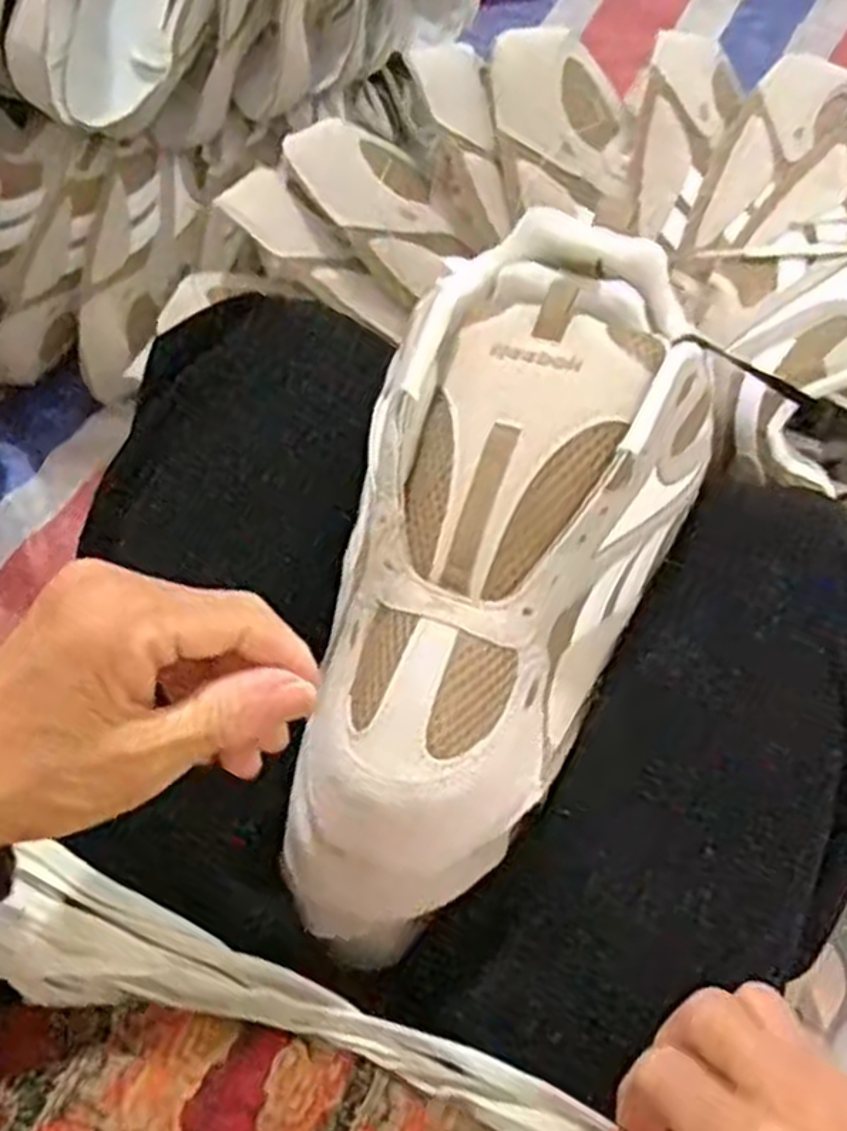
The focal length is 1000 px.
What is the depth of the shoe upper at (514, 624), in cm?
38.0
